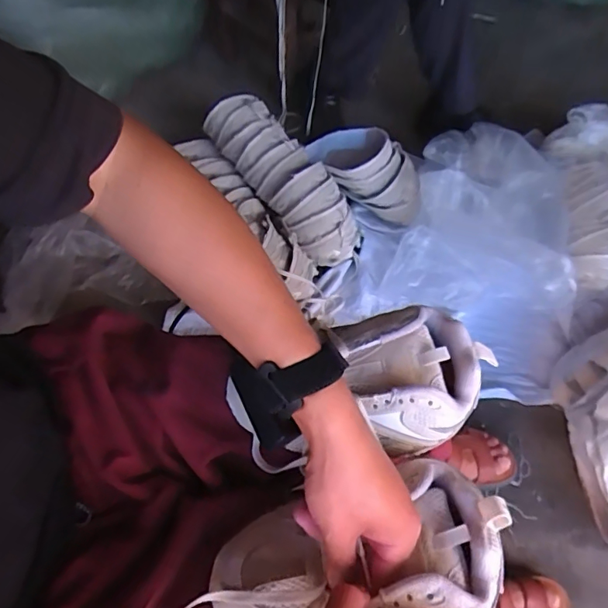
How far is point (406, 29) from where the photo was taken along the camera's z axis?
37.48 inches

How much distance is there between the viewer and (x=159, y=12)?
1.05m

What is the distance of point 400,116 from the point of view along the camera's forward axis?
1202mm

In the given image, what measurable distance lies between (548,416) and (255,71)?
3.318 ft

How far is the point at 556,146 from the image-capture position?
3.353 ft

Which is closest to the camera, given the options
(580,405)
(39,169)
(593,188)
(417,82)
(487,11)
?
(39,169)

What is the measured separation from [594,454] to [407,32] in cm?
83.8

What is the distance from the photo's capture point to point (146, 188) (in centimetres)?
30.1

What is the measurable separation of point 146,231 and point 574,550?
2.798ft

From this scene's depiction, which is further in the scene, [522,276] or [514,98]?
[514,98]

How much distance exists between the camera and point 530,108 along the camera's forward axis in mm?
1114

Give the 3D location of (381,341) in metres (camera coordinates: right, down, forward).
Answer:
(0.067, 0.032, 0.416)

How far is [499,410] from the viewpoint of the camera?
0.91 m

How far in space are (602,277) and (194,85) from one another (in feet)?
3.50

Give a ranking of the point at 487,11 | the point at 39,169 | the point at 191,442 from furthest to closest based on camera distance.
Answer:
the point at 487,11 > the point at 191,442 > the point at 39,169

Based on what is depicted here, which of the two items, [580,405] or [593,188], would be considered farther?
[593,188]

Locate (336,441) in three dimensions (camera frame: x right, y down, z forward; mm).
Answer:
(21, 86, 300)

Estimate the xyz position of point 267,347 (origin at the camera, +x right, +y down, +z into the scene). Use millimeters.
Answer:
(-24, 28, 309)

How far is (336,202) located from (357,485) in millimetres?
705

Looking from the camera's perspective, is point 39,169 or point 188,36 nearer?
point 39,169

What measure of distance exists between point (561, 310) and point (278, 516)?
2.647ft

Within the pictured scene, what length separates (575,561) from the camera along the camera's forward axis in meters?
0.78

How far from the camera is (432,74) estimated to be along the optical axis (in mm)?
1032
